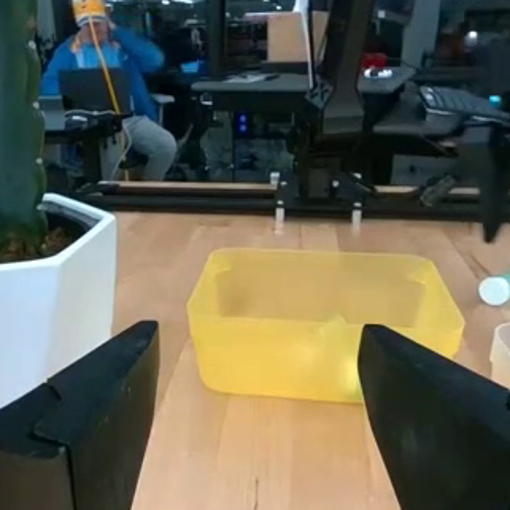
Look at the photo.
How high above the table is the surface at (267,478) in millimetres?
0

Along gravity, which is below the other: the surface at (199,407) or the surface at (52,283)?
surface at (199,407)

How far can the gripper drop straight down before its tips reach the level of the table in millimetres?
182

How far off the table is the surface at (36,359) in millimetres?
81

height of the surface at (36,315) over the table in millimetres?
109

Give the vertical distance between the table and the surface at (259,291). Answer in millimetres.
25

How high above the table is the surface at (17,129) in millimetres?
200

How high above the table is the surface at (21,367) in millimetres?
77

